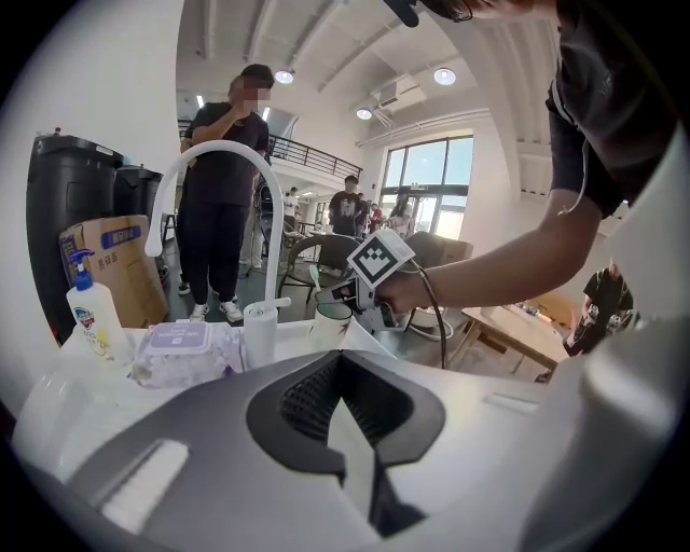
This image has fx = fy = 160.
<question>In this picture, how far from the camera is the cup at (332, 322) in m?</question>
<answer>0.309 m.</answer>
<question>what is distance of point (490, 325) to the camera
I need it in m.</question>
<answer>0.724 m.</answer>
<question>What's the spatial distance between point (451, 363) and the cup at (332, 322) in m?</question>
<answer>1.122 m.</answer>
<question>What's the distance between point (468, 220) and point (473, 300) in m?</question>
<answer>4.533 m.</answer>
